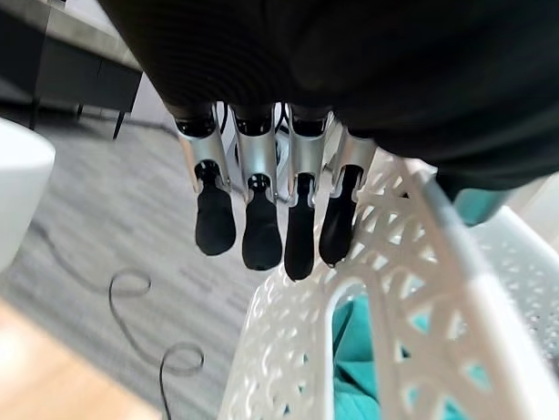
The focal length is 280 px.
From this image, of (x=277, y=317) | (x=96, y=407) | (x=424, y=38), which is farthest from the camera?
(x=96, y=407)

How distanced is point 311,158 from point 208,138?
0.126ft

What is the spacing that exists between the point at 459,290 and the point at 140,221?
1.217 m

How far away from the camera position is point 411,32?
0.165 ft

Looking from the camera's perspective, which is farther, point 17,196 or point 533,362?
point 17,196

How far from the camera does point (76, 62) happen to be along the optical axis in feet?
4.718

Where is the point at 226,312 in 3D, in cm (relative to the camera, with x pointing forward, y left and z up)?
(95.5, 18.0, -35.0)

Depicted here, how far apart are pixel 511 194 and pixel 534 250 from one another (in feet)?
0.498

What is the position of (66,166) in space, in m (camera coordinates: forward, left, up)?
(1.207, 0.872, 0.177)

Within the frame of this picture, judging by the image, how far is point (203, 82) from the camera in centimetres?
6.8

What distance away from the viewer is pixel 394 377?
77 millimetres

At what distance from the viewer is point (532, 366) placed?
0.058 m

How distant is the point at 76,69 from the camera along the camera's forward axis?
1.448 meters

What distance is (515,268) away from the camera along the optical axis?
0.194 metres

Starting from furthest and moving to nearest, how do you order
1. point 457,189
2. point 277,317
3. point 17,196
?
point 17,196, point 277,317, point 457,189

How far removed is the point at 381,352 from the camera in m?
0.086

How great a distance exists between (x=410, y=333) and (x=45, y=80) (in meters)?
1.773

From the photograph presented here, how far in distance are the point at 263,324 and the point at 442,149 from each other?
0.483ft

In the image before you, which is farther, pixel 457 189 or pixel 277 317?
pixel 277 317

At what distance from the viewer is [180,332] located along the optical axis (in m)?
0.833

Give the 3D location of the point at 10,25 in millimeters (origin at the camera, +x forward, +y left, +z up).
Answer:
(1245, 1137, 777)

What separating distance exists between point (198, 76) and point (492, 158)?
0.068 metres
